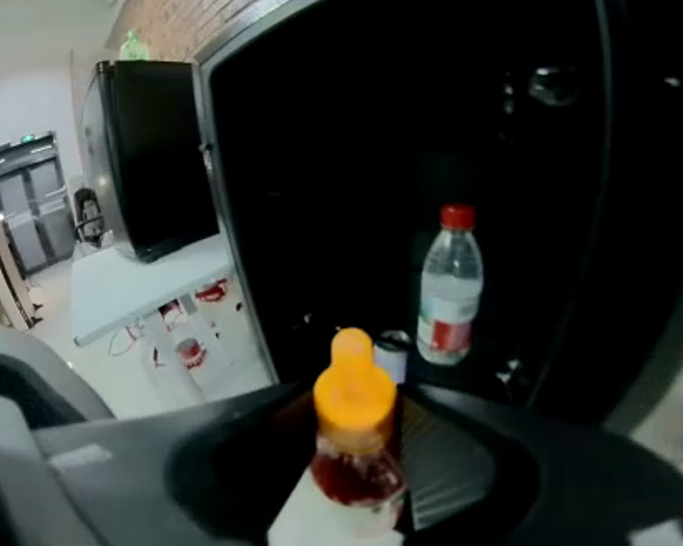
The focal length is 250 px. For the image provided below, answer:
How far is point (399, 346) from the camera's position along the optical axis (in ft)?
1.046

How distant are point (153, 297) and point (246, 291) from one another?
19.9 centimetres

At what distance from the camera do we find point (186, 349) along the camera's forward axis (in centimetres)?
61.3

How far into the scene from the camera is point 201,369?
1.871ft

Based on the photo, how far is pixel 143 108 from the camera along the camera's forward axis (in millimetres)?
438

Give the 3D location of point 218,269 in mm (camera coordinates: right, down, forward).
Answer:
(-235, -6, 454)

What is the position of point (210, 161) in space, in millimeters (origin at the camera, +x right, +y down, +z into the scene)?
(-149, -125, 253)

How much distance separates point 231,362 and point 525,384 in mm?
615

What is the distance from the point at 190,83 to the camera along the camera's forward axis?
508 mm

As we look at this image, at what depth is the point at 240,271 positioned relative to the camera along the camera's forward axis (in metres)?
0.306

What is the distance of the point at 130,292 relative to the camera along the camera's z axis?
39.4 cm

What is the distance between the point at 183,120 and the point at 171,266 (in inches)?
14.95

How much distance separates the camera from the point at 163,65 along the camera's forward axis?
43.4 cm

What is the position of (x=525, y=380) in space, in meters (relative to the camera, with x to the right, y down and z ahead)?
(0.161, 0.096, 0.180)

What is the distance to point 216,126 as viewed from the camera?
23.0cm

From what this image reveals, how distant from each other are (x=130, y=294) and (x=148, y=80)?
50.0 centimetres
